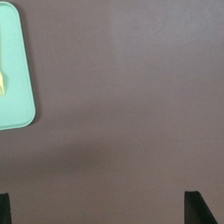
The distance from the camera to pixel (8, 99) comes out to 63 cm.
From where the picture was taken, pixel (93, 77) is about 62 cm away.
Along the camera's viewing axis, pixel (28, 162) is 66 cm out.
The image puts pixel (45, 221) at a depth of 68 cm.
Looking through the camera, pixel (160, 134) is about 63 cm away.
